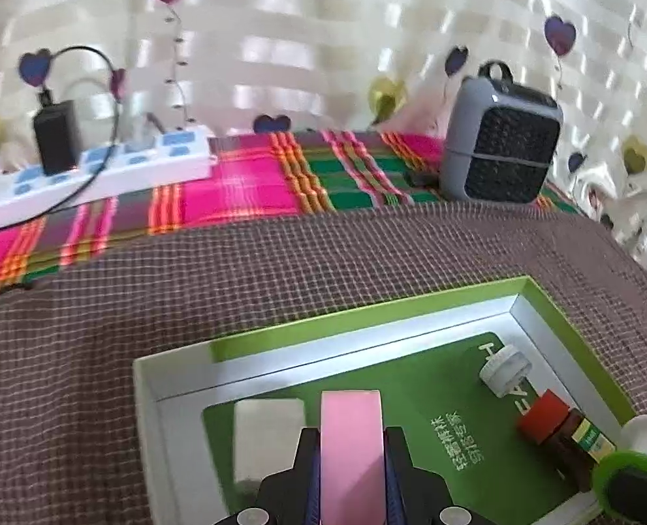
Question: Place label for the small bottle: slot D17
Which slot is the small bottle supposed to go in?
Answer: The small bottle should go in slot D17.

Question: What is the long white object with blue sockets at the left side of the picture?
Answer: A power strip

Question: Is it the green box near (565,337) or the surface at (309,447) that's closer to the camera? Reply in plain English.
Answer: Weighing the green box near (565,337) against the surface at (309,447) for camera distance, the nearer is the surface at (309,447).

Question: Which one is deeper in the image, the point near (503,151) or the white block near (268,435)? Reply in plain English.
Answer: Between the white block near (268,435) and the point near (503,151), the more distant from the lens is the point near (503,151).

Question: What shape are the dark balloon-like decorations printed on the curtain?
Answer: Heart-shaped

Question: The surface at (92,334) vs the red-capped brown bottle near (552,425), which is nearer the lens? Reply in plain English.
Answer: Out of the surface at (92,334) and the red-capped brown bottle near (552,425), closest to the camera is the red-capped brown bottle near (552,425).

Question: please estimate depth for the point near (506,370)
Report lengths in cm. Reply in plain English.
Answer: The point near (506,370) is at a depth of 19.4 cm.

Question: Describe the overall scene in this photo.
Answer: A gripper reaches over a shallow open box with a green bottom, which holds a few small items and sits on a brown checked cloth. Behind it are a brightly striped cloth, a power strip with a black adapter plugged in, and a grey and black device. A pale curtain with heart decorations hangs at the back.

